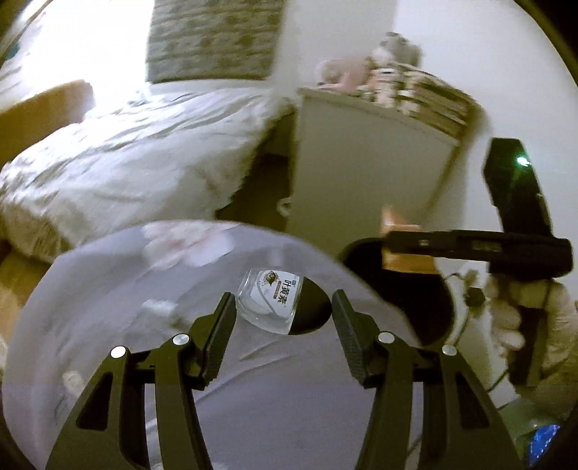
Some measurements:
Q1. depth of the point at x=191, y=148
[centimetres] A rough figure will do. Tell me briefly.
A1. The depth of the point at x=191, y=148 is 72 cm.

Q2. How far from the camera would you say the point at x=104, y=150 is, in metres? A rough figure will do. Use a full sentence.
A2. The camera sees the point at x=104, y=150 at a depth of 0.82 m.

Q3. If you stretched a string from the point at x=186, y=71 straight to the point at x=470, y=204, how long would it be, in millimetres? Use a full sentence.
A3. The vector from the point at x=186, y=71 to the point at x=470, y=204 has a length of 2136 mm.

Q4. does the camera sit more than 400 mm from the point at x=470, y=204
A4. yes

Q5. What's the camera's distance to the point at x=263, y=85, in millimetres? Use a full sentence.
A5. The distance between the lens and the point at x=263, y=85 is 1445 mm.

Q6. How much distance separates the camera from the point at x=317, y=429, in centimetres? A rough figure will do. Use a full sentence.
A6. The point at x=317, y=429 lies at roughly 15 cm from the camera.

